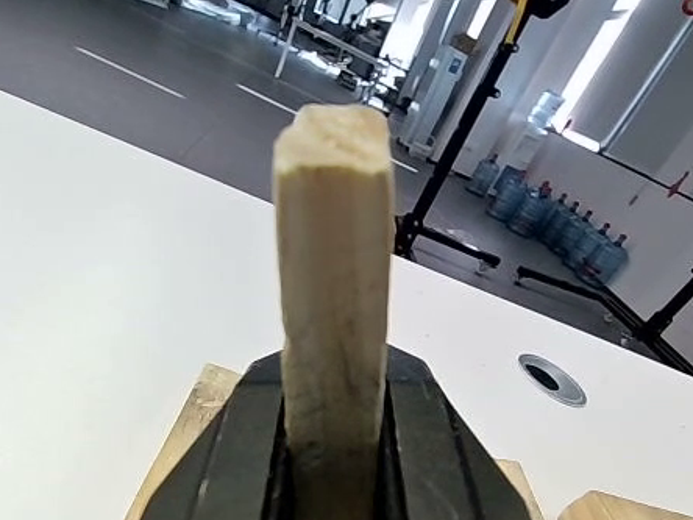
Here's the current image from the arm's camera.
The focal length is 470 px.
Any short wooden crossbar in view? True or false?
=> True
